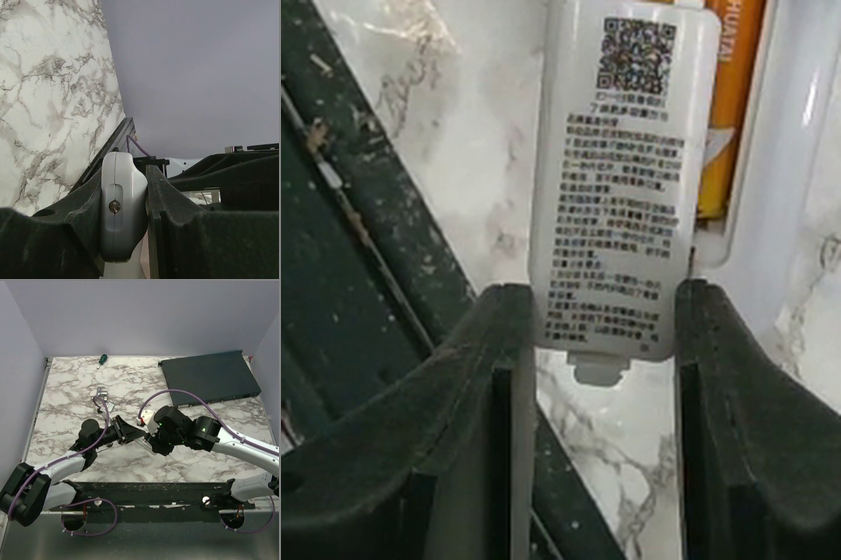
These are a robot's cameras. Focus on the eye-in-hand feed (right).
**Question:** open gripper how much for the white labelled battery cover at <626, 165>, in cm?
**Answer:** About 2.3 centimetres.

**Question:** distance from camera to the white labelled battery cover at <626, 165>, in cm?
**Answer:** About 13.9 centimetres.

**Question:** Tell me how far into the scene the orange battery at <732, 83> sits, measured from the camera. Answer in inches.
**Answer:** About 5.7 inches.

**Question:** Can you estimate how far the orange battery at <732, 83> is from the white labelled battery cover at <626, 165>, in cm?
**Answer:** About 2.2 centimetres.

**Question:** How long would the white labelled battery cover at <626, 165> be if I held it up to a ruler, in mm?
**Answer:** About 55 millimetres.

